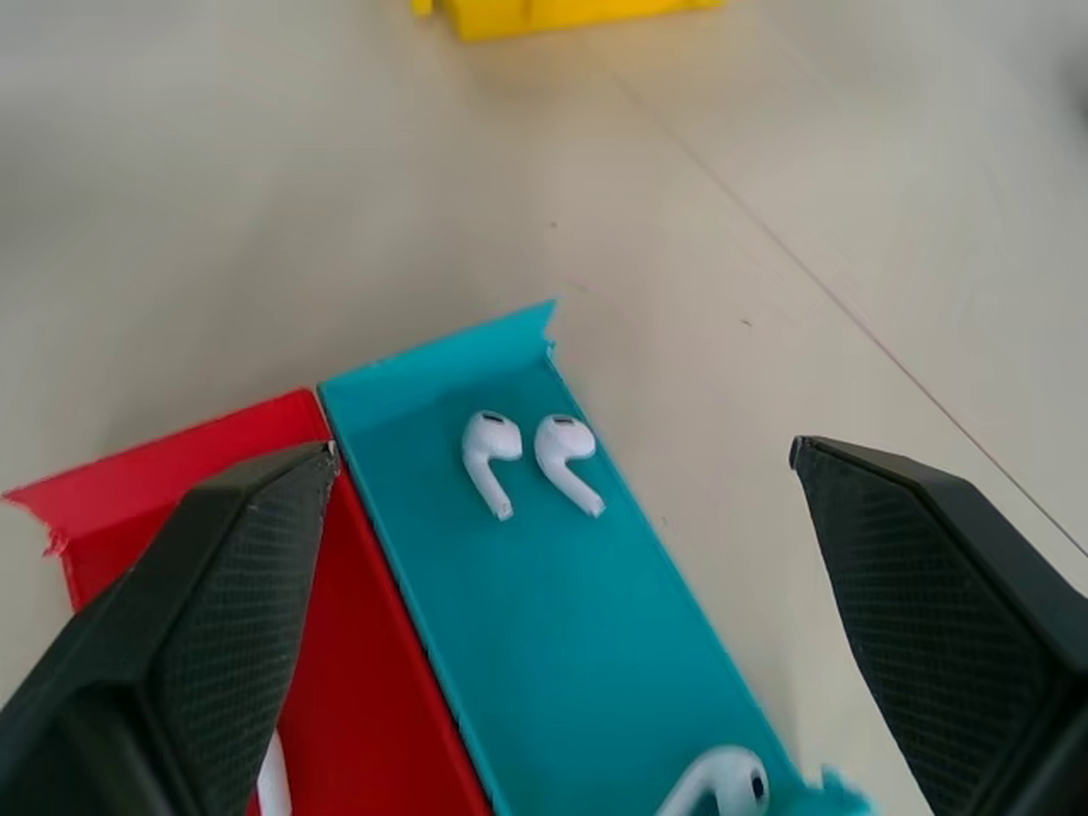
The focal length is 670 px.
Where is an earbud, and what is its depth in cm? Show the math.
Pixel: (493, 437)
Edge pixels: (492, 412), (492, 510)
Size in pixels = 510 − 412 = 98 px
Physical size ≈ 3.3 cm
Distance = focal length × physical size / size in pixels = 670 × 3.3 / 98 = 22.6 cm
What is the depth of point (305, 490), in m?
0.091
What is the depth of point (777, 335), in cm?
27.4
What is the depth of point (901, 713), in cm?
7.4
